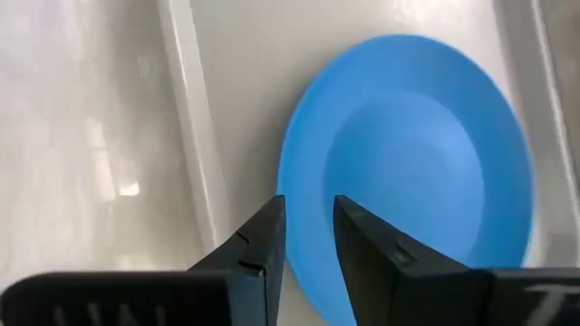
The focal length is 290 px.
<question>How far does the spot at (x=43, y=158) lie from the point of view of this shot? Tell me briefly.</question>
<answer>It's roughly 171 mm from the lens.</answer>
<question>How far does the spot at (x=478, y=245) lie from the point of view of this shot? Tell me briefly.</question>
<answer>It's roughly 269 mm from the lens.</answer>
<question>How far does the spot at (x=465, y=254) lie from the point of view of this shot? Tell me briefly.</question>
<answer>It's roughly 266 mm from the lens.</answer>
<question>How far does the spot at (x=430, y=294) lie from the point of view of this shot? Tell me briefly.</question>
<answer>It's roughly 47 mm from the lens.</answer>
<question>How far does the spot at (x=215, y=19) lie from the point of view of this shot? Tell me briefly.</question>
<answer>It's roughly 208 mm from the lens.</answer>
